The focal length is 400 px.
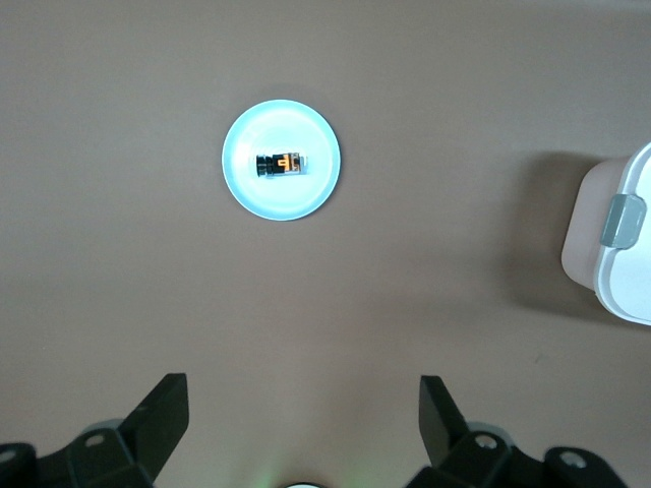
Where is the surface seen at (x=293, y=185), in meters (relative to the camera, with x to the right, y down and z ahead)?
(-0.056, -0.100, 0.626)

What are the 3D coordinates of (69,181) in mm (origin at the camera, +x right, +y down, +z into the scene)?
(-429, -111, 647)

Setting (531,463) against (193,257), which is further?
(193,257)

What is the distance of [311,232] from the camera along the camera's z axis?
64.5 centimetres

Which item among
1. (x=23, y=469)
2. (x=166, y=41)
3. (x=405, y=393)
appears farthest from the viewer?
(x=405, y=393)

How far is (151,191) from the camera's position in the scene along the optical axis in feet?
2.114

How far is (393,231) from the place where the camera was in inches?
25.20

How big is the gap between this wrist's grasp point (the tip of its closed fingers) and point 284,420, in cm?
58.8

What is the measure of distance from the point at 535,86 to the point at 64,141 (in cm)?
75.3

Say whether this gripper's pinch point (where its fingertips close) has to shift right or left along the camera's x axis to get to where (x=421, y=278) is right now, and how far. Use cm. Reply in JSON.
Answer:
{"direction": "right", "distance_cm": 16.3}

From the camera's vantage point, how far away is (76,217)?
65.5 cm

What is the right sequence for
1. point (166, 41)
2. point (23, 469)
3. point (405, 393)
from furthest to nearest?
point (405, 393) > point (166, 41) > point (23, 469)

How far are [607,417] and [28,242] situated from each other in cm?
103.5

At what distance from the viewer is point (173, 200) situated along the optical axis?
645 millimetres

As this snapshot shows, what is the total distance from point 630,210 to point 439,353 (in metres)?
0.345

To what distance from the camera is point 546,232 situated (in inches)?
24.86

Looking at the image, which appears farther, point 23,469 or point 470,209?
point 470,209

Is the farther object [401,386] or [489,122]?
[401,386]

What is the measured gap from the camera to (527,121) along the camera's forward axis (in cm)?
60.8

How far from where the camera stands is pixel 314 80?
0.610 m

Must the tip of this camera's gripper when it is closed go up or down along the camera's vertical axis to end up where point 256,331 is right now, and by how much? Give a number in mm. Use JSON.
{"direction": "down", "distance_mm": 80}

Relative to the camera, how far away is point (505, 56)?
1.954 ft

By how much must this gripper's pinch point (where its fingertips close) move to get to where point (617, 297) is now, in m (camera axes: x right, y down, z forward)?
(0.371, -0.001, 0.323)

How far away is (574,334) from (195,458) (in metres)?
0.697

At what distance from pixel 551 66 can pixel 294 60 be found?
1.290ft

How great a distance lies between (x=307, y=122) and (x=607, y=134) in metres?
0.466

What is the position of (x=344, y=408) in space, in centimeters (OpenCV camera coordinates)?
(2.7, 28.0, 68.7)
